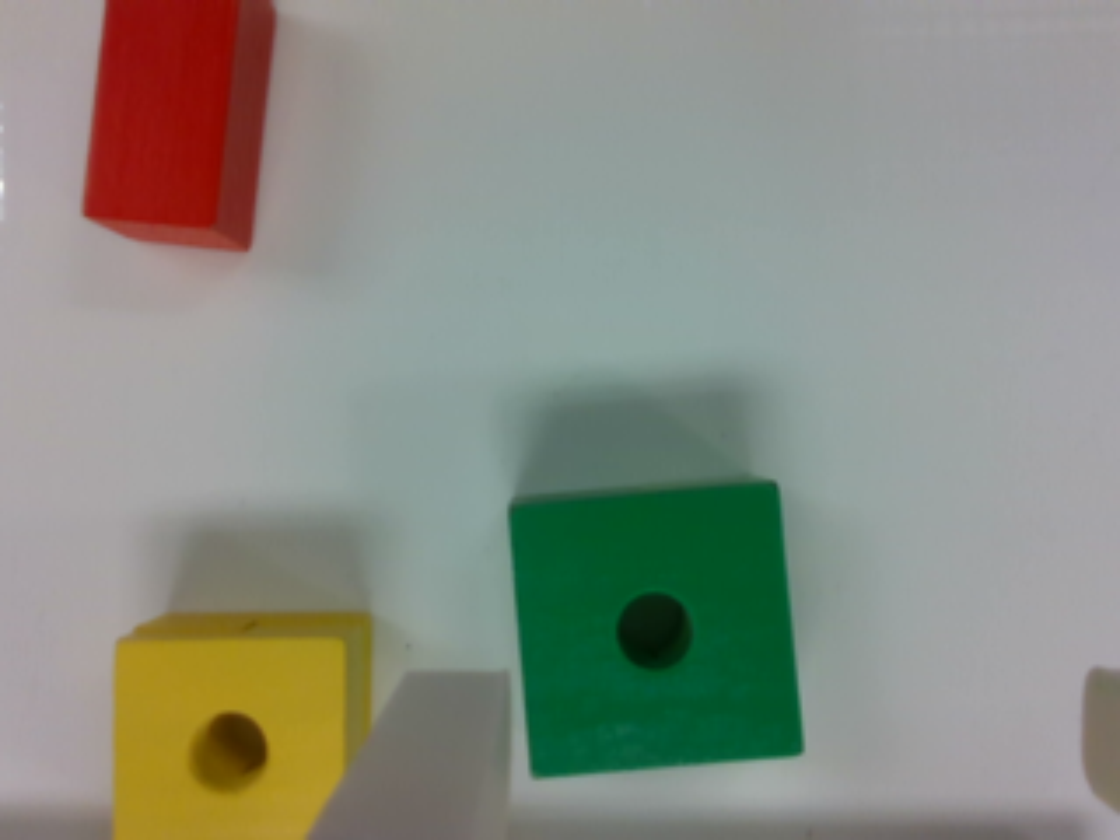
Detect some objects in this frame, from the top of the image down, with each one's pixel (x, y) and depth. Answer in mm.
1. red block: [180, 103]; 226 mm
2. green block: [656, 624]; 240 mm
3. yellow block: [225, 726]; 232 mm

